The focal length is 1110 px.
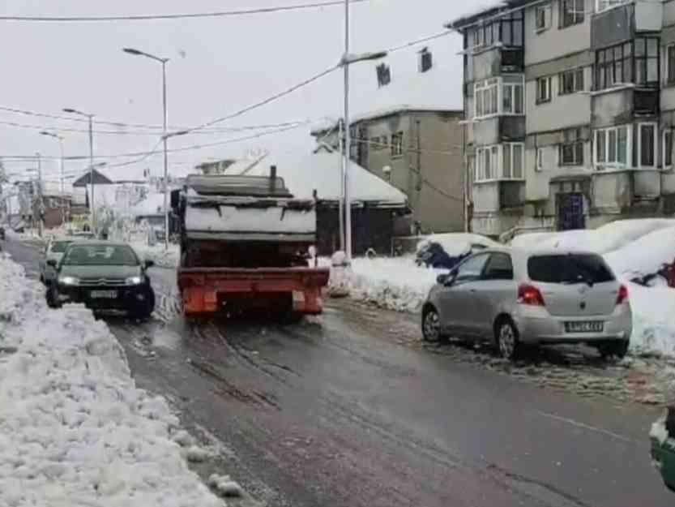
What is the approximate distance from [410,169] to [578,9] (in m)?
19.8

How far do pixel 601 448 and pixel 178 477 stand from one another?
369 cm

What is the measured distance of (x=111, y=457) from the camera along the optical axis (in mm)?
7509

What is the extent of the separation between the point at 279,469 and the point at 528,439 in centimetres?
235

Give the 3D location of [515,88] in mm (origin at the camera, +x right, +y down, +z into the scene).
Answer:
(7688, -7130, 47981)

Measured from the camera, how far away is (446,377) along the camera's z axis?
1318 centimetres

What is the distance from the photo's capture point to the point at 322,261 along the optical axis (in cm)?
4340

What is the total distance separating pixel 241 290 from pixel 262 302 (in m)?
1.34

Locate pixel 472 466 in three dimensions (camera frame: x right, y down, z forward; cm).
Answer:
(101, 159, 832)

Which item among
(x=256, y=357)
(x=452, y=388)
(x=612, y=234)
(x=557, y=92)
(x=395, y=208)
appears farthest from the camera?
(x=395, y=208)

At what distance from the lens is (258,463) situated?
8.42m

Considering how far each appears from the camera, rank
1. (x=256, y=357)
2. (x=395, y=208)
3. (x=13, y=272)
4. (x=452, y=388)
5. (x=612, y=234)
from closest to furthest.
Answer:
(x=452, y=388), (x=256, y=357), (x=612, y=234), (x=13, y=272), (x=395, y=208)

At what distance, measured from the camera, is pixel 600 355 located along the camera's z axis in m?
15.3

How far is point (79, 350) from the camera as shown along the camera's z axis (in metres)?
12.9

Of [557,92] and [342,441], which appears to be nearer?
[342,441]

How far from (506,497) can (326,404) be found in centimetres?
402

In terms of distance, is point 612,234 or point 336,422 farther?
point 612,234

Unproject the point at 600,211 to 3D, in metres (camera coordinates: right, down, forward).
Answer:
(9.56, -1.53, 40.44)

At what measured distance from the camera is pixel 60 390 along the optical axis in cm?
994

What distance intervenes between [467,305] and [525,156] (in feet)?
107

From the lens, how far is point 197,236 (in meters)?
21.0

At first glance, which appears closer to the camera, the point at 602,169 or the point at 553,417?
the point at 553,417

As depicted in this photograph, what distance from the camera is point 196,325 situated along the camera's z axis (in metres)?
19.5
